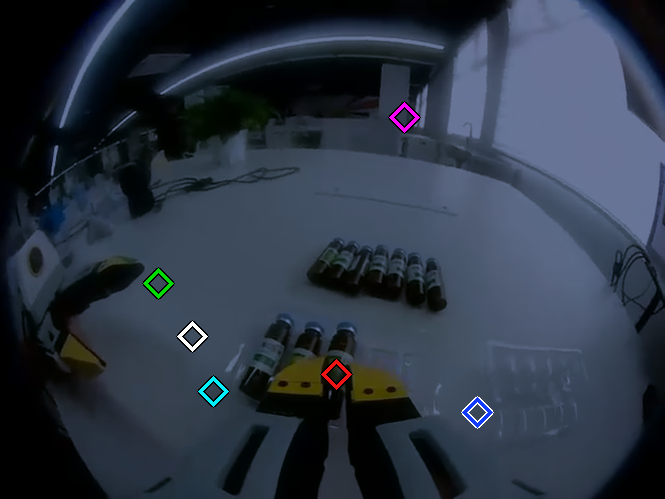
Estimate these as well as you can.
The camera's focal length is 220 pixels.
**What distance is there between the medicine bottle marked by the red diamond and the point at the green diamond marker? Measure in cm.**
~24.6 centimetres.

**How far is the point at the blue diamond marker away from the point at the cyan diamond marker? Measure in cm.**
~19.3 centimetres.

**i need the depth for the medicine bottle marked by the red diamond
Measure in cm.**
~10.8 centimetres.

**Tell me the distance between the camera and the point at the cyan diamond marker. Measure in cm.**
~11.7 centimetres.

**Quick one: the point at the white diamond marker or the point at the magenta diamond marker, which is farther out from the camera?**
The point at the magenta diamond marker.

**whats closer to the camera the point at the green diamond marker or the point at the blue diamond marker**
The point at the blue diamond marker.

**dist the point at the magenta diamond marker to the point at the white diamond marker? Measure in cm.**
~445.1 centimetres.

